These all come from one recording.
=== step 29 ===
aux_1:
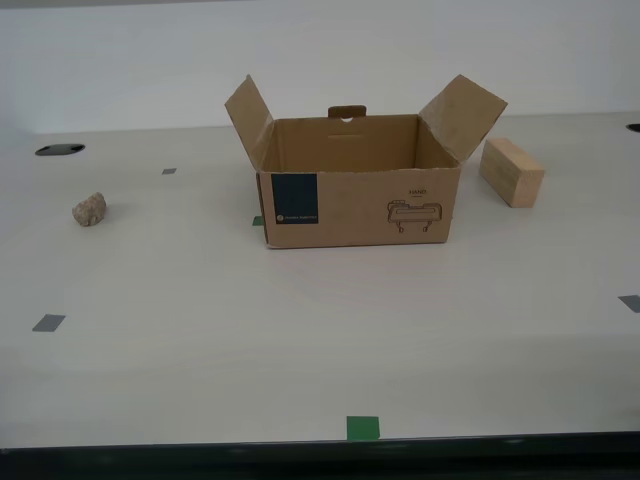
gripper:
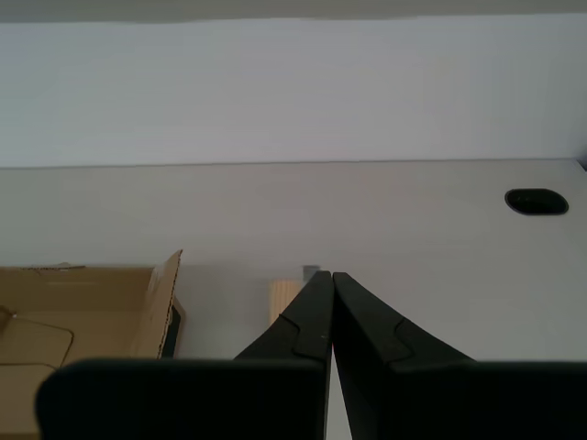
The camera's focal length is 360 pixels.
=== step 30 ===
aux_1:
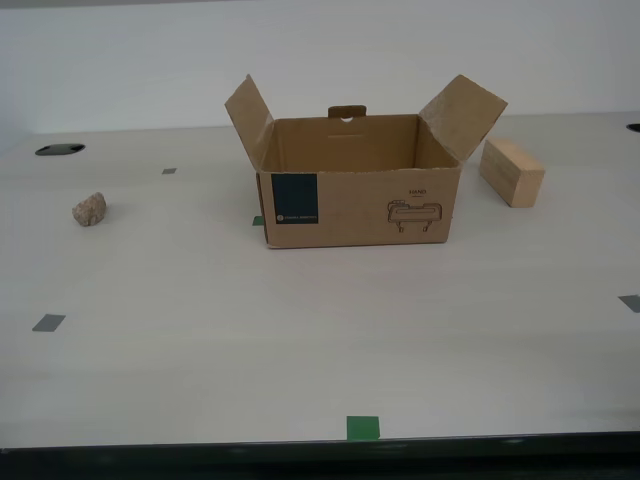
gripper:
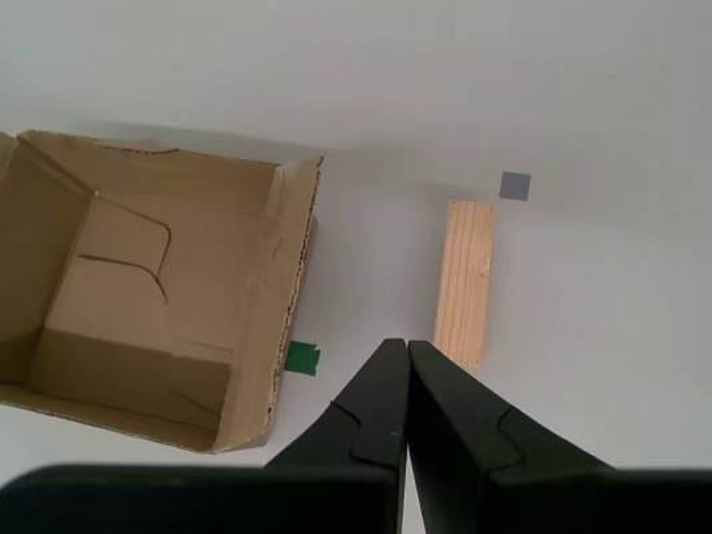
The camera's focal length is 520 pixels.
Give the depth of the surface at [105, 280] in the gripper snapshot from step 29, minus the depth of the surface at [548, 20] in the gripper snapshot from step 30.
-99 millimetres
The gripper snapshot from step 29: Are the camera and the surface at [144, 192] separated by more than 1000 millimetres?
no
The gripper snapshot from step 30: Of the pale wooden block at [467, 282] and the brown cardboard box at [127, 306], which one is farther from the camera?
the brown cardboard box
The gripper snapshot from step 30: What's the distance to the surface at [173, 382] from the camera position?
438 millimetres
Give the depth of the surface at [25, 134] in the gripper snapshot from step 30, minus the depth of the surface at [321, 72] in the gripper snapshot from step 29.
-115 millimetres
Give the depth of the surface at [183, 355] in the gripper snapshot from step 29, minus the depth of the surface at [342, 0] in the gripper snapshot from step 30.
-104 millimetres
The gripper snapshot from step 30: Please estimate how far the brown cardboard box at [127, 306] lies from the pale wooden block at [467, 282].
298 millimetres
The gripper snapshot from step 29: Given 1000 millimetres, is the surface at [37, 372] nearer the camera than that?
yes
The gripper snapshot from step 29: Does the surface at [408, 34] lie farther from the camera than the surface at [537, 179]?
no
